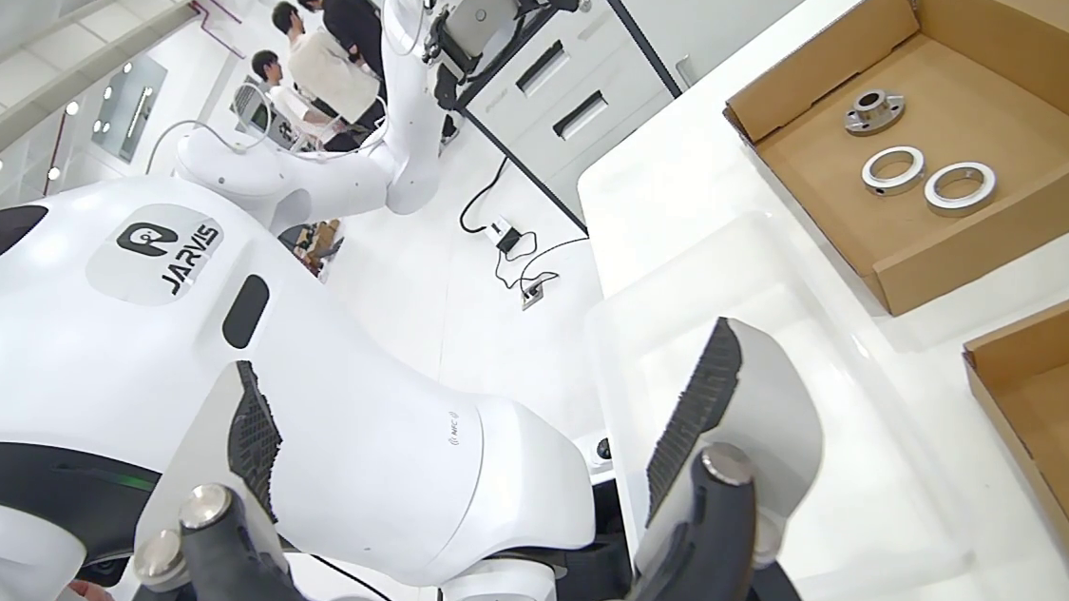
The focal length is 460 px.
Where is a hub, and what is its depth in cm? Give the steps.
Pixel: (873, 112)
Edge pixels: (846, 128), (900, 95)
Size in the image = sqrt((900 - 846)^2 + (128 - 95)^2) = 63 px
Physical size: about 5.9 cm
Distance = focal length * physical size / size in the image = 460 * 5.9 / 63 = 43.1 cm
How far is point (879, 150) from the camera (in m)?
0.435
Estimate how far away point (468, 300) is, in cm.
231.3
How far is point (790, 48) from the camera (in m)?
0.601
